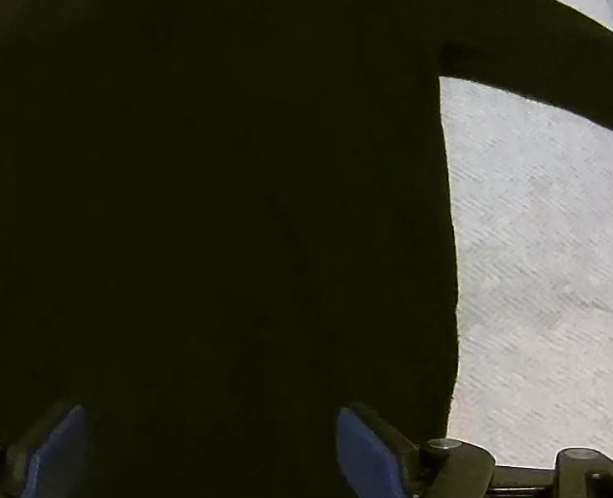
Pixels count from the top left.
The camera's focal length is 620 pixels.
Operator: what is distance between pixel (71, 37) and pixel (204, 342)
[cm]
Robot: Approximately 29.4 cm.
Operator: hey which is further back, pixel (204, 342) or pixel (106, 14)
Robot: That would be pixel (106, 14).
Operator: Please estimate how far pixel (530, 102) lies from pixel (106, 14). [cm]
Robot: Estimated: 36.6 cm.
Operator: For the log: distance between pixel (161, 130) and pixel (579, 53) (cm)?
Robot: Approximately 35.5 cm.
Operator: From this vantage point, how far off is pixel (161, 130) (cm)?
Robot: Around 44.5 cm.
